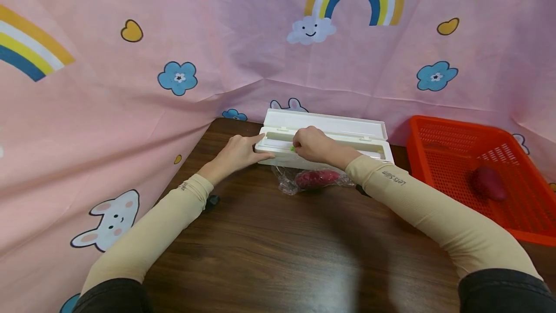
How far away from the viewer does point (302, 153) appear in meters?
0.431

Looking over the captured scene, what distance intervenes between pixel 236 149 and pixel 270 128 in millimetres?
139

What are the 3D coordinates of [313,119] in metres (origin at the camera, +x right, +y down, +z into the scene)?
(0.077, -0.112, 0.589)

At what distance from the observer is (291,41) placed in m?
0.480

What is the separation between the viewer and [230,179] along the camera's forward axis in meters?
0.542

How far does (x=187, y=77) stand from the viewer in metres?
0.449

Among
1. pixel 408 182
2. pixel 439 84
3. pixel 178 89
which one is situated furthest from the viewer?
pixel 439 84

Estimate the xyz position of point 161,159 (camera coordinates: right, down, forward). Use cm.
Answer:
(-28.5, 1.0, 47.7)

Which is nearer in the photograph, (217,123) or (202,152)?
(202,152)

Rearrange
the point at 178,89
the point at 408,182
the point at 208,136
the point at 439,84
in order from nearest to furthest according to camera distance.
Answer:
the point at 408,182 < the point at 178,89 < the point at 439,84 < the point at 208,136

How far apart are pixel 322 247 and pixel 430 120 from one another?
489 mm

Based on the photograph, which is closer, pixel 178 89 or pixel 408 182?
pixel 408 182

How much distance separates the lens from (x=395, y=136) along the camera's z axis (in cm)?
64.1

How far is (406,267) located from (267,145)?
1.367 ft

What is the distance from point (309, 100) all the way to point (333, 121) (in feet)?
0.322

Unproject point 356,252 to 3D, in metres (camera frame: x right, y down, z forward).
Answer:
(0.145, 0.222, 0.433)

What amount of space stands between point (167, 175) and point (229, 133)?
0.724ft

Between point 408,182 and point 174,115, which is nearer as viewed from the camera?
point 408,182

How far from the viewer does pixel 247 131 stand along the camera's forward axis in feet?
2.178

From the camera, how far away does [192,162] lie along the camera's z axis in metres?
0.572

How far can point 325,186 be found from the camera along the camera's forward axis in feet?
1.737

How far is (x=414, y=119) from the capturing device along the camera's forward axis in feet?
1.866

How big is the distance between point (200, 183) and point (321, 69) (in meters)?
0.407
